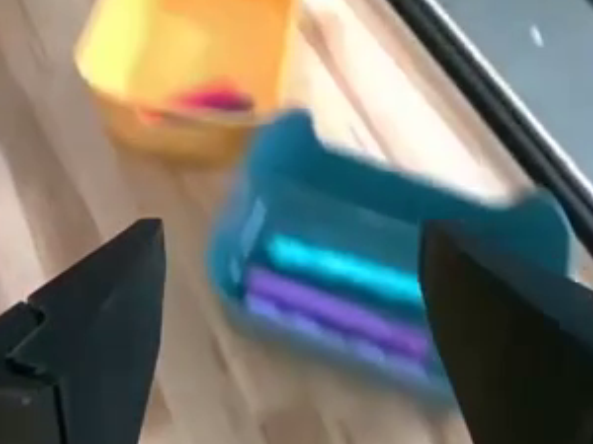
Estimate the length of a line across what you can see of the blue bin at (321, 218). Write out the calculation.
True span ≈ 13.2 cm
Opposite edges: (346, 366), (417, 178)
Apparent span = √((417 - 346)² + (366 - 178)²) = 201 px
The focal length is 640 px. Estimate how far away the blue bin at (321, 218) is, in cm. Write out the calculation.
Distance from the camera = focal length · true span / apparent span = 640 · 13.2 / 201 = 42.0 cm
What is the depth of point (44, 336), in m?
0.066
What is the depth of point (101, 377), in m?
0.071
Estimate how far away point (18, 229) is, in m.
0.438
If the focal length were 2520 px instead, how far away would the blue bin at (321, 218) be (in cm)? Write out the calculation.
Distance from the camera = focal length · true span / apparent span = 2520 · 13.2 / 201 = 165.5 cm
